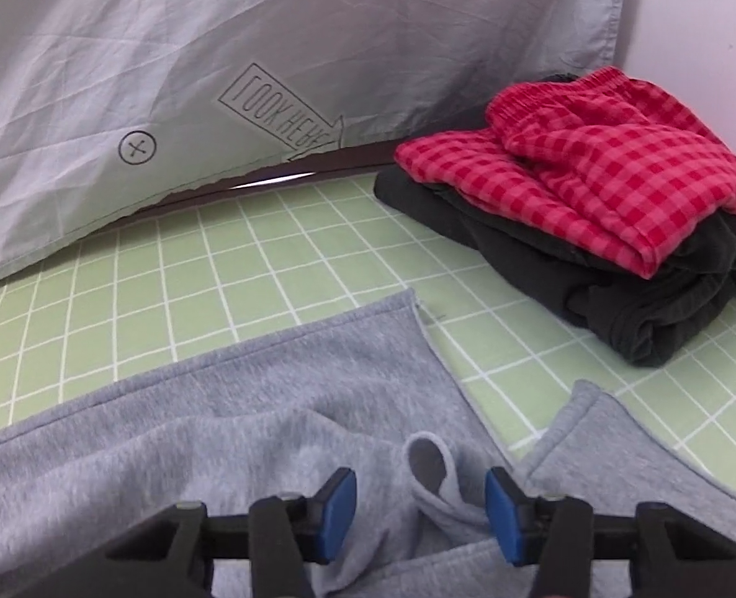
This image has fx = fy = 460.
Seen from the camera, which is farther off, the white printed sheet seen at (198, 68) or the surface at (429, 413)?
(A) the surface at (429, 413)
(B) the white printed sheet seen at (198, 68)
B
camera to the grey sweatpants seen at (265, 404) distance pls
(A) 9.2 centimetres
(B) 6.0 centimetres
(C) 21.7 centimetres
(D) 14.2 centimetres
C
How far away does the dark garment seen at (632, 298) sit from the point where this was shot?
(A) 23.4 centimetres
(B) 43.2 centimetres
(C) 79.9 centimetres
A
